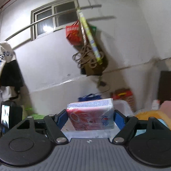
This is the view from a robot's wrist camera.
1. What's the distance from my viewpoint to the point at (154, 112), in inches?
28.4
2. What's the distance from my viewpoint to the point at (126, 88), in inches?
44.0
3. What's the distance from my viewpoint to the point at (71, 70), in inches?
44.8
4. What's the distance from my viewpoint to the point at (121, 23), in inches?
40.3
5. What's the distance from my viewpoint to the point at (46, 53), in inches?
44.6
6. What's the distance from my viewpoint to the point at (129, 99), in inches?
42.5
